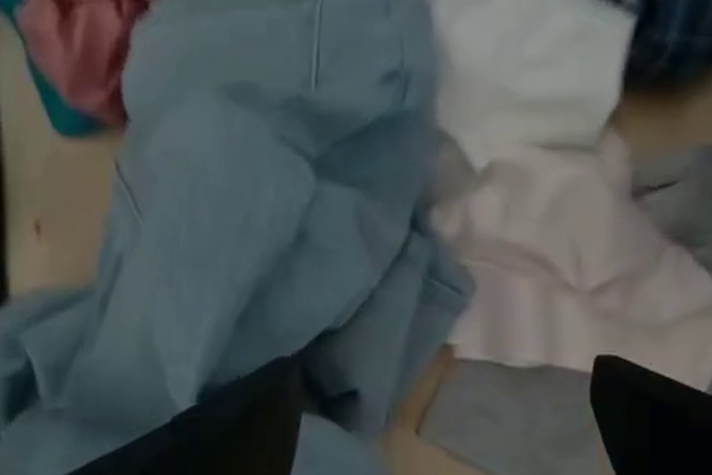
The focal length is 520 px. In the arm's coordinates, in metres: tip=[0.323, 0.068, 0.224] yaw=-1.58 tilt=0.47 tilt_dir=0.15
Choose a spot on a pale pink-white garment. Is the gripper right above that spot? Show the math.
Pale pink-white garment: pixel (586, 282)
Going straight down, the gripper lands at: (441, 348)
Gap right in the picture ≈ 0.083 m
Gap up in the picture ≈ 0.038 m
Picture right, in the arm's axes = (cos(yaw), sin(yaw)) = (cos(-1.58), sin(-1.58)) = (-0.009, -1.000)
Picture up, in the arm's axes = (-sin(yaw), cos(yaw)) = (1.000, -0.009)
Move = gap right × picture right + gap up × picture up = 0.083 × (-0.009, -1.000) + 0.038 × (1.000, -0.009) = (0.037, -0.083) m
Target = tip + move = (0.323, 0.068) + (0.037, -0.083) = (0.360, -0.015) m
Distance to move = √(0.037² + (-0.083)²) = 0.091 m
Lined up (within 0.02 m)? 0.091 ≥ 0.02, so no
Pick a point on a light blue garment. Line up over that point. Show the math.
Light blue garment: pixel (236, 203)
Going straight down, the gripper lands at: (441, 348)
Gap right in the picture ≈ -0.093 m
Gap up in the picture ≈ 0.067 m
Picture right, in the arm's axes = (cos(yaw), sin(yaw)) = (cos(-1.58), sin(-1.58)) = (-0.009, -1.000)
Picture up, in the arm's axes = (-sin(yaw), cos(yaw)) = (1.000, -0.009)
Move = gap right × picture right + gap up × picture up = -0.093 × (-0.009, -1.000) + 0.067 × (1.000, -0.009) = (0.068, 0.092) m
Target = tip + move = (0.323, 0.068) + (0.068, 0.092) = (0.391, 0.160) m
Distance to move = √(0.068² + 0.092²) = 0.114 m
Lined up before the move (within 0.02 m)? 0.114 ≥ 0.02, so no
